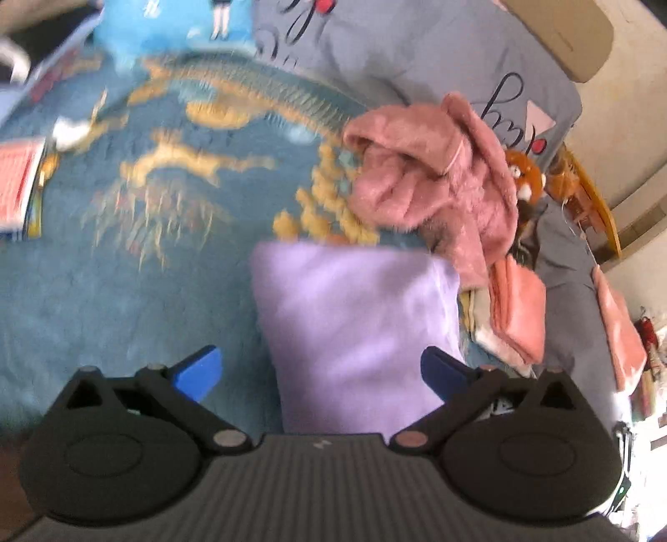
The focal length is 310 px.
Report the depth value at the point at (435, 385). In centimetres, please.
11.8
The point at (557, 147) and the point at (392, 169): which of them is farther from the lens?
point at (557, 147)
Which is farther out, the point at (320, 86) or the point at (203, 227)?
point at (320, 86)
I'm trying to figure out if the point at (527, 416) or the point at (521, 384) is closer to the camera. Which?
point at (527, 416)
Find the real distance, not the image one, between the point at (435, 385) and the point at (557, 147). In centimetres, please.
72.4
